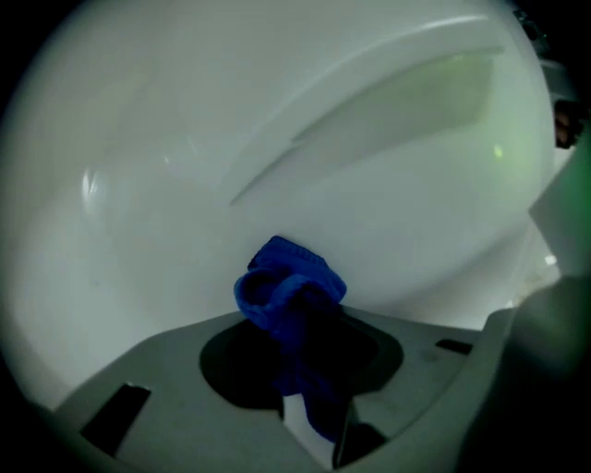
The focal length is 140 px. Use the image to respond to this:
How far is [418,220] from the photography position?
6.9 centimetres

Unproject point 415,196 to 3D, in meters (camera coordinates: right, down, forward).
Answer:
(0.070, -0.023, 0.067)

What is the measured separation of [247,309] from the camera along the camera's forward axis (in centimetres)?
6.7

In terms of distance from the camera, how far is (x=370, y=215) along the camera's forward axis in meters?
0.077

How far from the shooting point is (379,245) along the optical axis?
7.9 cm

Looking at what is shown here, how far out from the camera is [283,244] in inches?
3.68

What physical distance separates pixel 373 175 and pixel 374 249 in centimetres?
4.5

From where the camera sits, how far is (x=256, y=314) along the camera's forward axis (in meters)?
0.068

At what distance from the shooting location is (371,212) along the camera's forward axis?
0.076m

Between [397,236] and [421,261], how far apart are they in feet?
0.083

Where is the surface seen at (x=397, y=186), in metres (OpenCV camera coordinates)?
(0.059, -0.029, 0.069)

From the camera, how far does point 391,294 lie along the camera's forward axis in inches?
3.20

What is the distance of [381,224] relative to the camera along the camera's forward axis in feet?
0.249

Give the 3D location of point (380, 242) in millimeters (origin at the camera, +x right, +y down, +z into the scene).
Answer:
(51, 4, 78)
